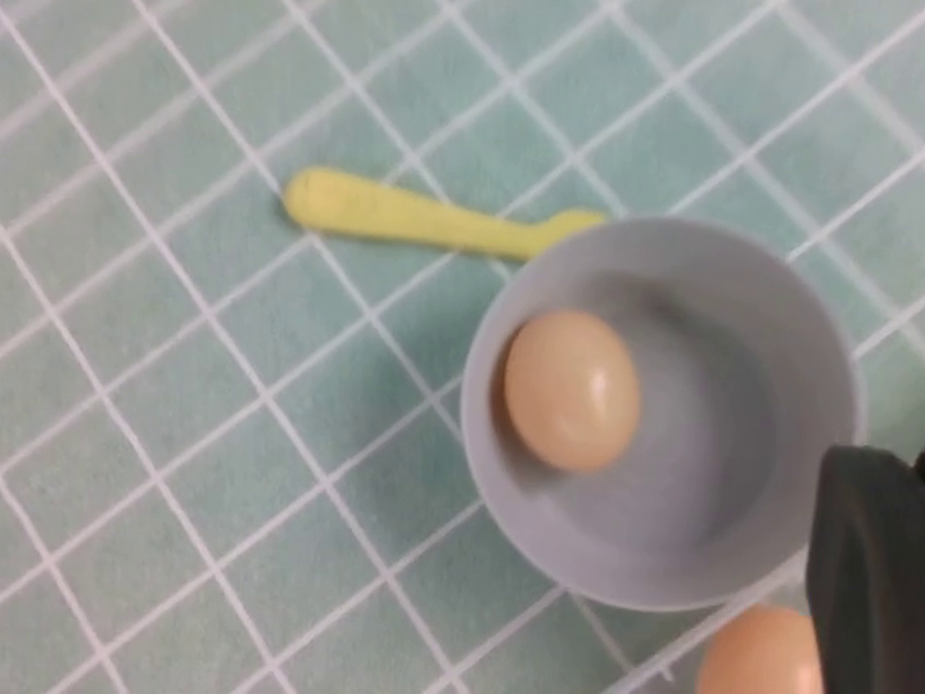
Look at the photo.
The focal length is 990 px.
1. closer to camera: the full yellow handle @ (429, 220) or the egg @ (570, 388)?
the egg
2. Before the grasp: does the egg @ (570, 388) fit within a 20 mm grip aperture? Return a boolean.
false
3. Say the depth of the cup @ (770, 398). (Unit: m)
0.348 m
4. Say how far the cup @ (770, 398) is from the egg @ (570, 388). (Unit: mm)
72 mm
